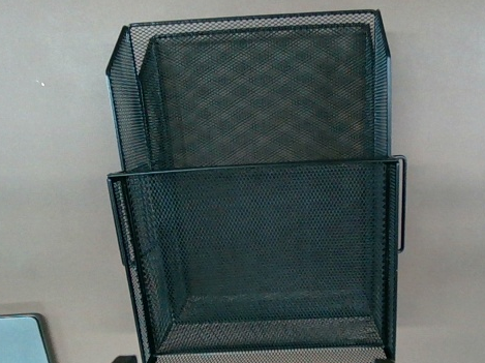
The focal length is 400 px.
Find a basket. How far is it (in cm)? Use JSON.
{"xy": [261, 265], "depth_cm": 51.5}
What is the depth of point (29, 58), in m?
0.46
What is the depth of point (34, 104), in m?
0.47
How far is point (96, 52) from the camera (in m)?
0.45
